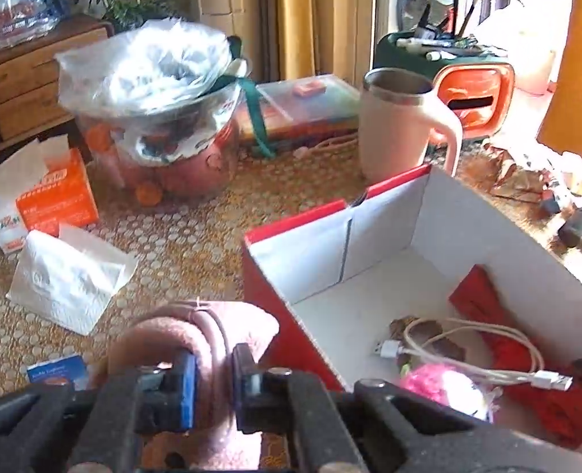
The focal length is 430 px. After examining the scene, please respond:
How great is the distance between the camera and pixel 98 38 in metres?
1.260

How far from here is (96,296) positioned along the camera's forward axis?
0.374 m

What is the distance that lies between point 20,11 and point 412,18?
1555 mm

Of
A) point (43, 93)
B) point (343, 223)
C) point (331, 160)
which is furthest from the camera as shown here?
point (43, 93)

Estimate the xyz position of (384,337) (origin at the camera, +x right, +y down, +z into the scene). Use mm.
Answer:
(82, 84, 353)

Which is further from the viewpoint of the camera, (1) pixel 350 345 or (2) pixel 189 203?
(2) pixel 189 203

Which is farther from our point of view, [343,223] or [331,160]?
[331,160]

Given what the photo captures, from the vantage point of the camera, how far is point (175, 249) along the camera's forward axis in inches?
16.98

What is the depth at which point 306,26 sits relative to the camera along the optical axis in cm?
150.2

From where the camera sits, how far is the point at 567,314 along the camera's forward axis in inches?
11.08

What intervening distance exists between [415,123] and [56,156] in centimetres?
39.1

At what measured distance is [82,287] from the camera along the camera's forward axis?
0.376m

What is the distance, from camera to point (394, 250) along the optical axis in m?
0.418

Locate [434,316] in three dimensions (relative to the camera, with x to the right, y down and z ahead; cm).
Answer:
(12.7, 6.8, 35.4)

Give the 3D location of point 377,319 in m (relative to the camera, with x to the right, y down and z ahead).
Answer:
(0.078, 0.071, 0.367)

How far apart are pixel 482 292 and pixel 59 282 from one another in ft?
1.292

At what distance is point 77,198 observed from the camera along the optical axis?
424 millimetres

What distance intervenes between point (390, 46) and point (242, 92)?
0.238 metres

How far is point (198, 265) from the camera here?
16.35 inches

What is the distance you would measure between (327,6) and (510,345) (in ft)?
4.865

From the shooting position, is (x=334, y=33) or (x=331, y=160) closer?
(x=331, y=160)

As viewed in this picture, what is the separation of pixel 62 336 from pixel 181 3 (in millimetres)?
1545

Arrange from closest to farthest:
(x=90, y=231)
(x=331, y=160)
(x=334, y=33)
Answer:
(x=90, y=231), (x=331, y=160), (x=334, y=33)
